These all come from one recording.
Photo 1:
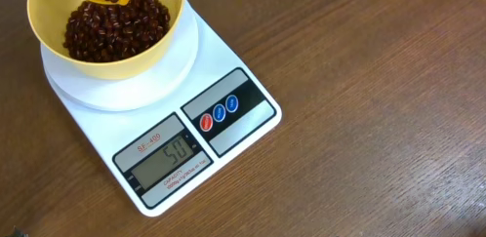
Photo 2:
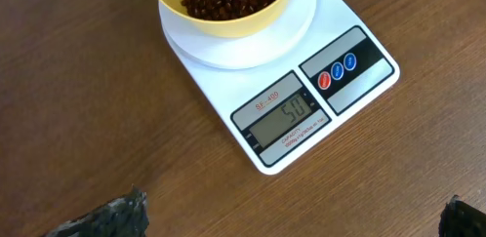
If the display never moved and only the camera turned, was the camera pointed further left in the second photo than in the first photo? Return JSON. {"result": "yes"}
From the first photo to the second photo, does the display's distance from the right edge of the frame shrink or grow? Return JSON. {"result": "shrink"}
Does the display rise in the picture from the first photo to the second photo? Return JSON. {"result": "yes"}
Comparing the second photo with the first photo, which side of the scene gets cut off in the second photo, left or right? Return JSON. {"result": "right"}
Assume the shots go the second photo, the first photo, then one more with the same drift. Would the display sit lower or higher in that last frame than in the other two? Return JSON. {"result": "lower"}
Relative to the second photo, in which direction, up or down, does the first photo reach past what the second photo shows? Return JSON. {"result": "up"}
